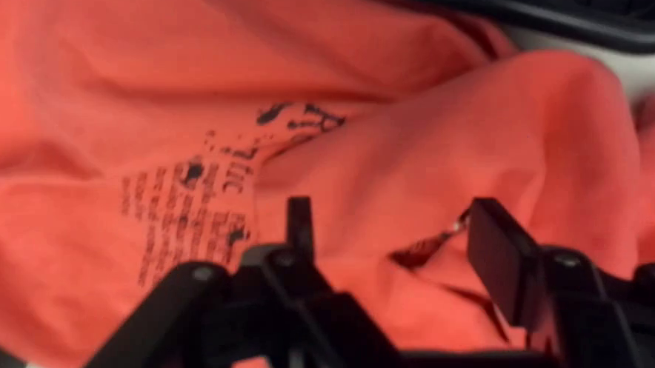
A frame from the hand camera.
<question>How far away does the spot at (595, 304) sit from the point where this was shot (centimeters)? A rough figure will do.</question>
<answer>11cm.</answer>
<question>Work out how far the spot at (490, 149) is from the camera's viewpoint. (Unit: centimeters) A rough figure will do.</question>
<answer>24cm.</answer>
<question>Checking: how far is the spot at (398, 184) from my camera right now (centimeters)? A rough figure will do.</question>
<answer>25cm.</answer>
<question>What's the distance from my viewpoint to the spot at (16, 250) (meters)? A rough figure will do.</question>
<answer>0.29m.</answer>
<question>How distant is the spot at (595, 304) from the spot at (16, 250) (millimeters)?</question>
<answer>288mm.</answer>
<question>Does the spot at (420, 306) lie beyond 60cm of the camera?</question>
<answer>No.</answer>
